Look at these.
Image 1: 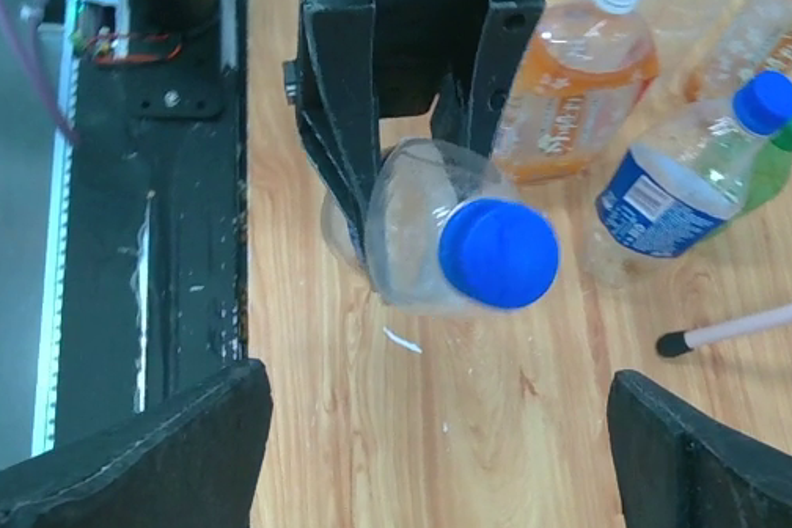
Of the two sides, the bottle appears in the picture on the right.
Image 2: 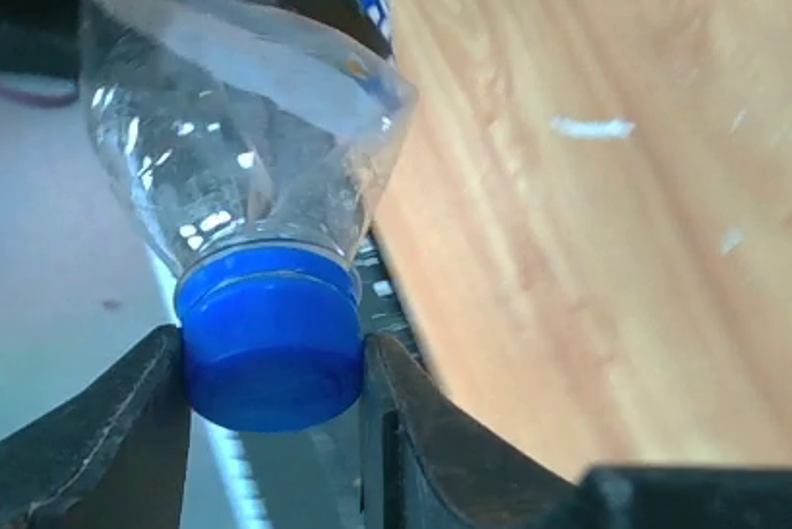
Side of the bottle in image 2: left.
